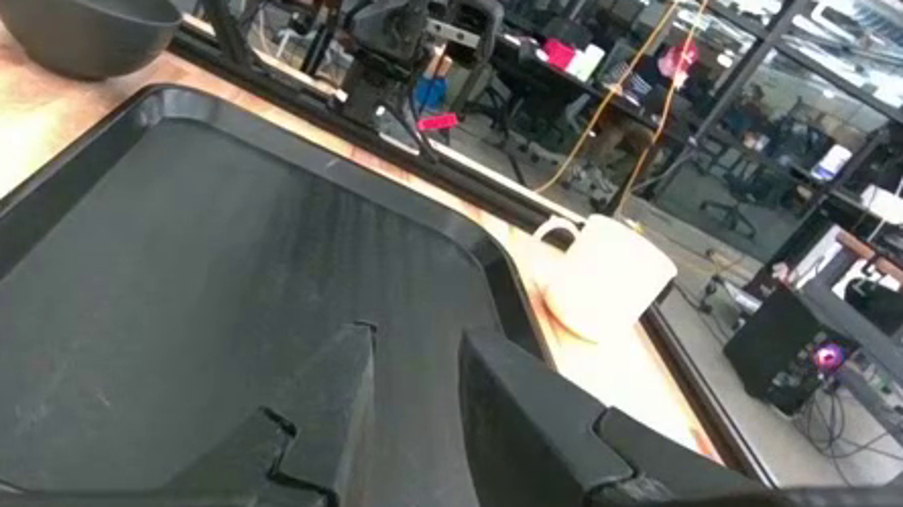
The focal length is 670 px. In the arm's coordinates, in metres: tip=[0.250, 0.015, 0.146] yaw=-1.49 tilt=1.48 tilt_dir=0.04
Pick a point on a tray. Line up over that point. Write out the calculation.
Tray: pixel (88, 334)
Spot straight below the gripper: below the picture
Offset right in the picture ~ -0.082 m
Offset up in the picture ~ 0.171 m
Picture right, in the arm's axes = (cos(yaw), sin(yaw)) = (cos(-1.49), sin(-1.49)) = (0.081, -0.997)
Picture up, in the arm's axes = (-sin(yaw), cos(yaw)) = (0.997, 0.081)
Move = offset right * picture right + offset up * picture up = -0.082 * (0.081, -0.997) + 0.171 * (0.997, 0.081) = (0.164, 0.096) m
Goal = tip + move = (0.250, 0.015) + (0.164, 0.096) = (0.414, 0.111) m
Length of the move = sqrt(0.164**2 + 0.096**2) = 0.190 m
Lined up to begin with (within 0.02 m)? 0.190 >= 0.02, so no
